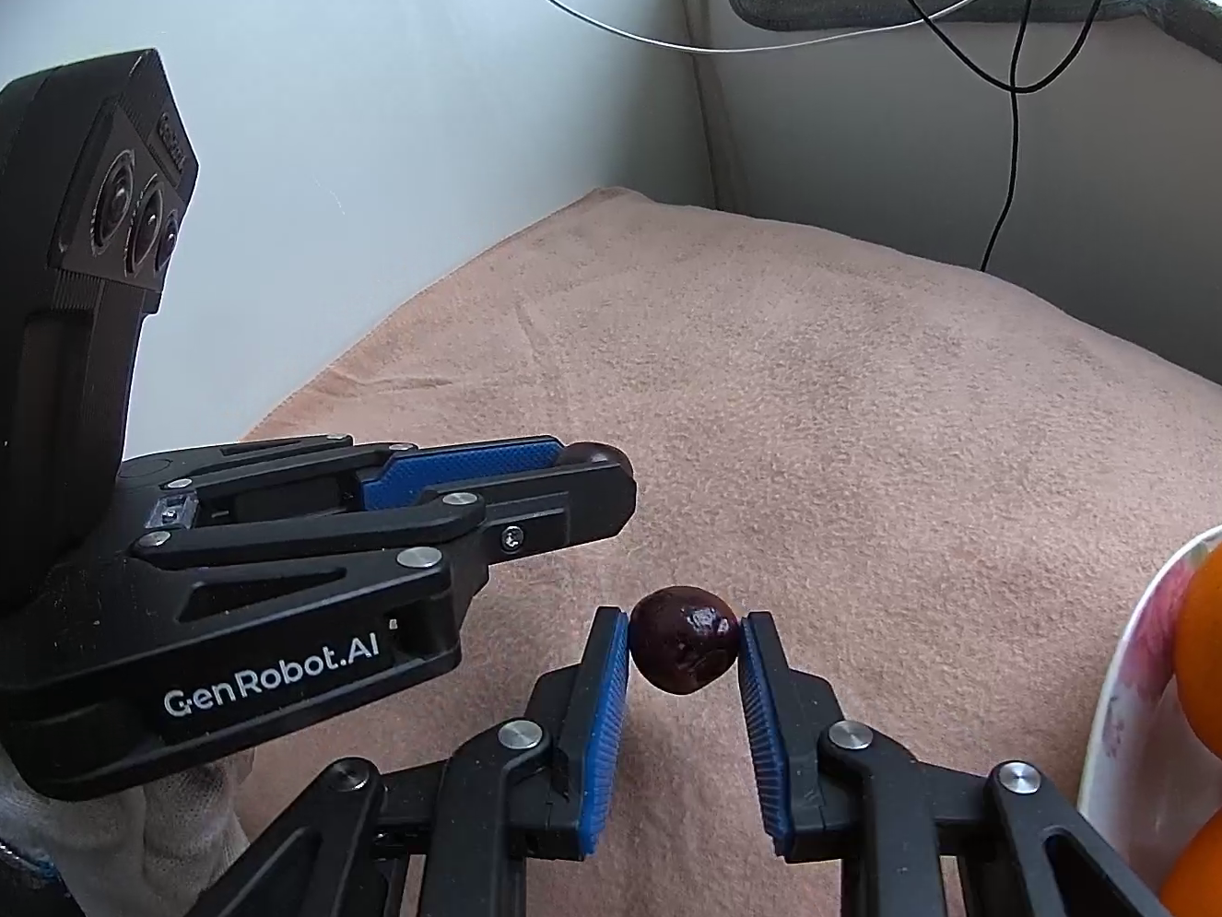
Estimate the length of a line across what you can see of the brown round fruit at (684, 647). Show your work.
True size: about 2.3 cm
Opposite edges: (684, 586), (684, 694)
Apparent size = 694 - 586 = 108 px
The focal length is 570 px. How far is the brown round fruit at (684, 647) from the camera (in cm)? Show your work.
Depth = focal length * true size / apparent size = 570 * 2.3 / 108 = 12.1 cm
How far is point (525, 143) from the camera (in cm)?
31.6
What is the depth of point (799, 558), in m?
0.168
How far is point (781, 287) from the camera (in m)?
0.260
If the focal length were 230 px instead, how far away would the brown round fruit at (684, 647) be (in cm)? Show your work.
Depth = focal length * true size / apparent size = 230 * 2.3 / 108 = 4.9 cm
